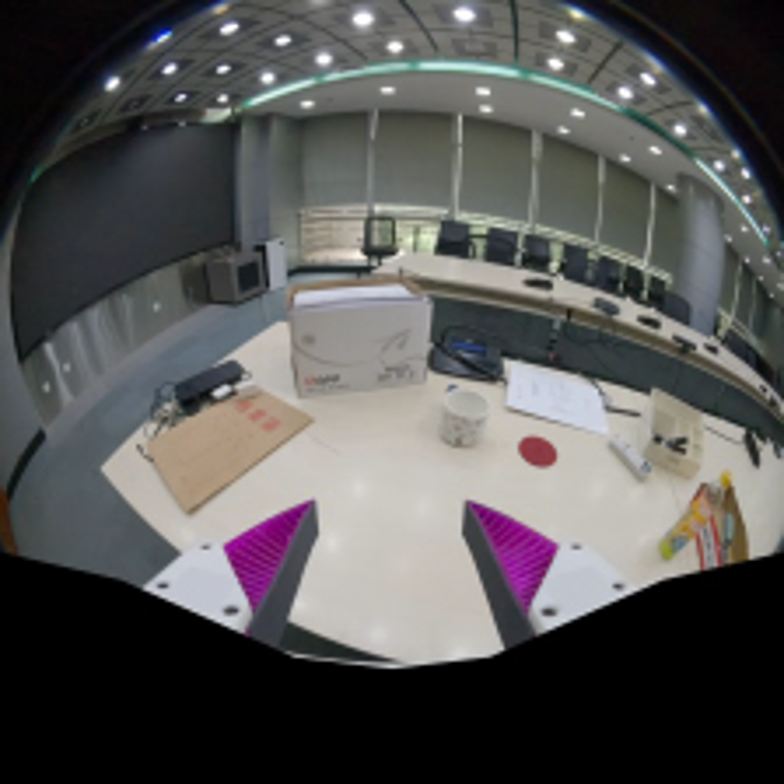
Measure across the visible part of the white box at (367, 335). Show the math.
Actual size ≈ 31.2 cm
Edge pixels: (290, 341), (430, 331)
Size in the image = √((430 - 290)² + (341 - 331)²) = 140 px
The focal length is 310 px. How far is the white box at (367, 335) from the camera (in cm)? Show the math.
Depth = focal length × actual size / size in the image = 310 × 31.2 / 140 = 69.1 cm
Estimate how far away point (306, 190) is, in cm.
436.0
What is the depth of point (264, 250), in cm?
356.1
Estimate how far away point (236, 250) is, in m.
3.692
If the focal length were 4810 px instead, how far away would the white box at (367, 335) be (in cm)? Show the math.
Depth = focal length × actual size / size in the image = 4810 × 31.2 / 140 = 1071.9 cm
